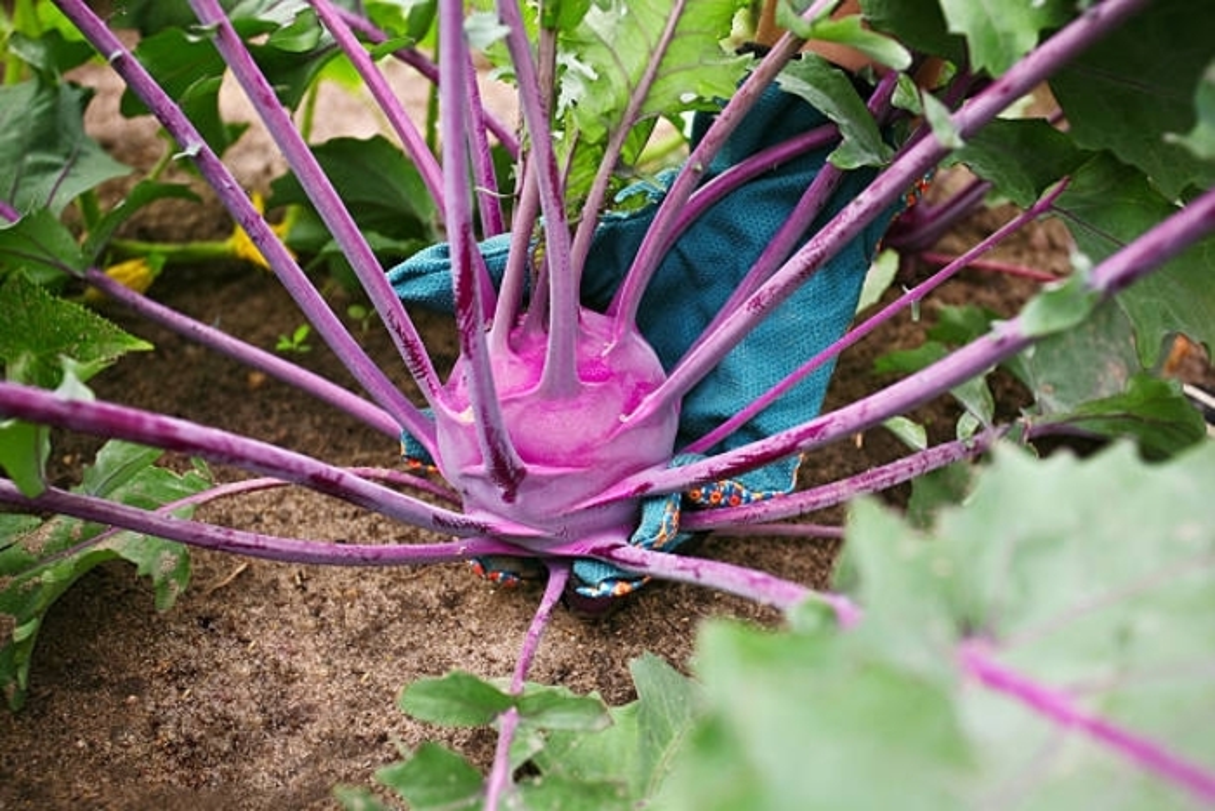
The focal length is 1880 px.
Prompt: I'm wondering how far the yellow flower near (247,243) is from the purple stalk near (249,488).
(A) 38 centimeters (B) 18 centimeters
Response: (B) 18 centimeters

